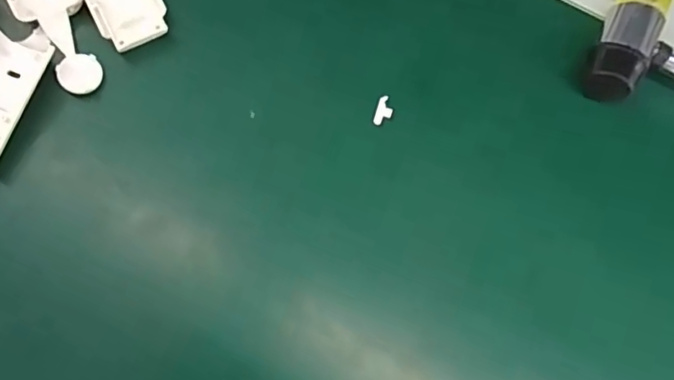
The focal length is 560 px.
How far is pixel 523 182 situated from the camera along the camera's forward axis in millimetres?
469

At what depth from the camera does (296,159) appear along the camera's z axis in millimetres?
421

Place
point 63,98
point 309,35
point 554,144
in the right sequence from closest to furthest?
point 63,98
point 309,35
point 554,144

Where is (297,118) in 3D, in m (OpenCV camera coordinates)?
(-0.031, -0.053, 0.414)

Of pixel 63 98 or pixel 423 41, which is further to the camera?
pixel 423 41

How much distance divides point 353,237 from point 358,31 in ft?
0.527

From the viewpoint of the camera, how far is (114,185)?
0.324 metres

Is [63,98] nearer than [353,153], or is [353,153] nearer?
[63,98]

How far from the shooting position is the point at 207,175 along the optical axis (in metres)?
0.373

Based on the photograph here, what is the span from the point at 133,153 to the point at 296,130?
0.130 m

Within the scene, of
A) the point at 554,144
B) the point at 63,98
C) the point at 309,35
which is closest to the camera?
the point at 63,98

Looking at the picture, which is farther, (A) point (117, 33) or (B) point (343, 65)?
(B) point (343, 65)

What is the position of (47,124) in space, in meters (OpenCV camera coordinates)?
(-0.162, -0.036, 0.291)

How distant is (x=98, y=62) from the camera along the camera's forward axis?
0.980ft

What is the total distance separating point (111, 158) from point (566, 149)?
333 millimetres

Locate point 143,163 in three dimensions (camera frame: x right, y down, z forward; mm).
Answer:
(-121, -16, 334)

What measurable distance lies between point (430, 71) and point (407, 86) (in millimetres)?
21

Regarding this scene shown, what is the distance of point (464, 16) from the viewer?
441 mm

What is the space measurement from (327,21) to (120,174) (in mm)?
189

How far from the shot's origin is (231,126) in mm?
379

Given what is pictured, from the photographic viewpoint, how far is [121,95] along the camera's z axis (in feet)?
1.012

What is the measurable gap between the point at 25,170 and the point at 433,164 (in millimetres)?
302

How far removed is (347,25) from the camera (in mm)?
420
